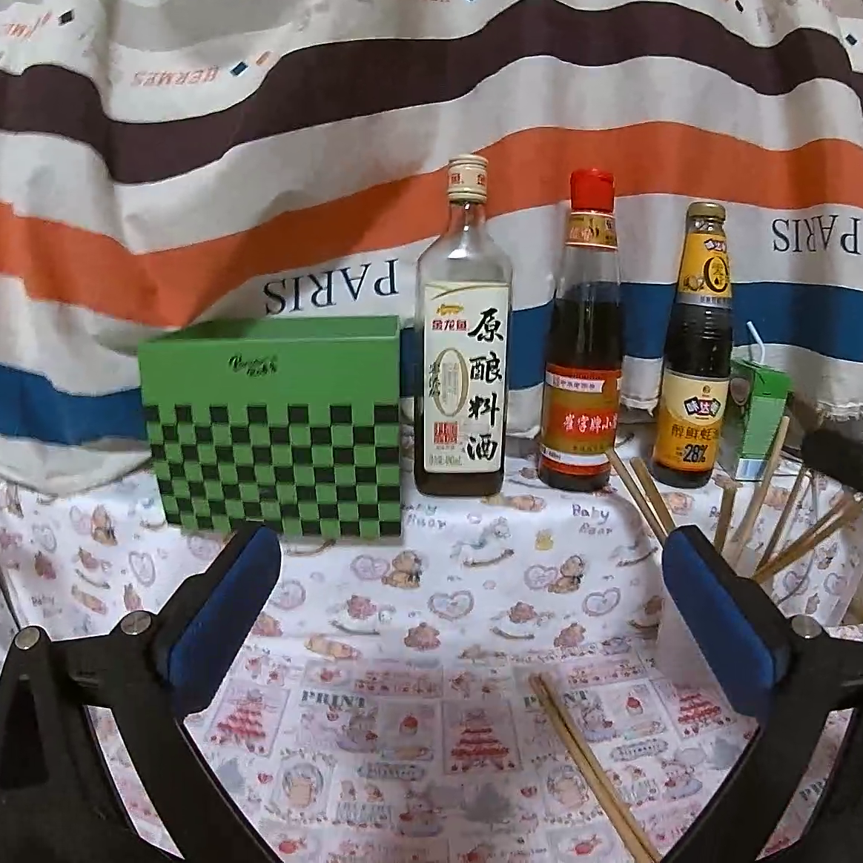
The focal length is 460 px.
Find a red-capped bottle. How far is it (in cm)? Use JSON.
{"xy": [583, 359], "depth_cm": 33.5}
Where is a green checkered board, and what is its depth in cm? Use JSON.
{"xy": [307, 469], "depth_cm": 26.9}
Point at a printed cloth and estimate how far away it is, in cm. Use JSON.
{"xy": [163, 115], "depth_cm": 27.3}
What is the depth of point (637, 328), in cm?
37.0
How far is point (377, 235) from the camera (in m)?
0.382
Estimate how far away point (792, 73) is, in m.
0.281
